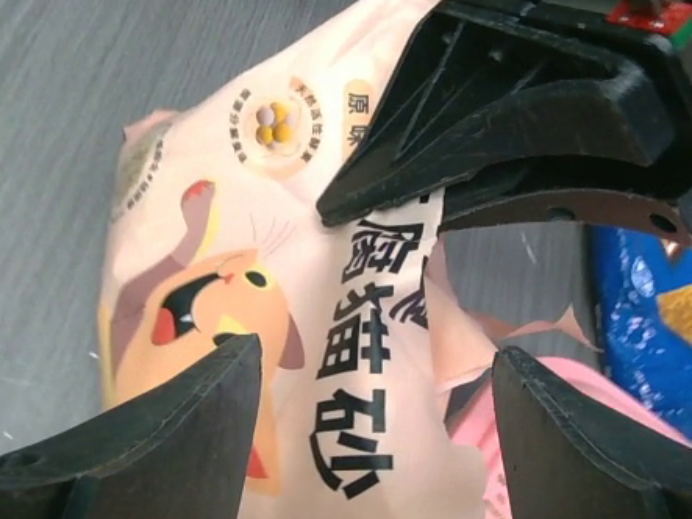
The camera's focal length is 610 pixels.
Operator: How do the spot at (x=205, y=385) and the spot at (x=399, y=127) compare, which is closer to the camera?
Robot: The spot at (x=205, y=385).
Operator: How far back from the lens is the spot at (x=620, y=116)? Roughly is fine. Say it as you would aloud.
Robot: Thirteen centimetres.
Operator: Distance, the spot at (x=288, y=110) to the spot at (x=620, y=116)? Roughly is fine. Say it as you would aloud.
Robot: Fourteen centimetres.
Operator: am i right that the spot at (x=288, y=110) is further from camera than the spot at (x=219, y=16)
True or false?
Robot: False.
Operator: Estimate depth: the spot at (x=331, y=32). Roughly is fine. Say it as you would aloud.
Robot: Twenty-three centimetres.
Operator: 10 centimetres — is the spot at (x=310, y=219) closer than that to the camera? True or false?
Robot: False.
Operator: Give the 3D distance separating the spot at (x=331, y=32) and the spot at (x=205, y=385). Roughly is fine. Say it as you would aloud.
Robot: Sixteen centimetres.
